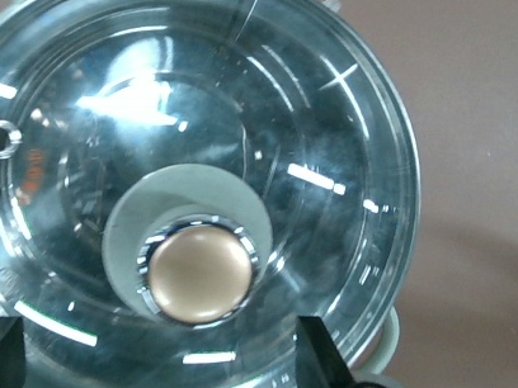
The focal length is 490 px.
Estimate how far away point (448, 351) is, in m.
0.431
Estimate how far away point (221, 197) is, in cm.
18.9
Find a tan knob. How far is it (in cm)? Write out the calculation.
Pixel: (198, 275)
Edge pixels: (155, 302), (241, 245)
Size in pixels = √((241 − 155)² + (302 − 245)²) = 103 px
Actual size ≈ 3.6 cm
Distance = focal length × actual size ÷ size in pixels = 490 × 3.6 ÷ 103 = 17.1 cm
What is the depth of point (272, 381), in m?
0.239
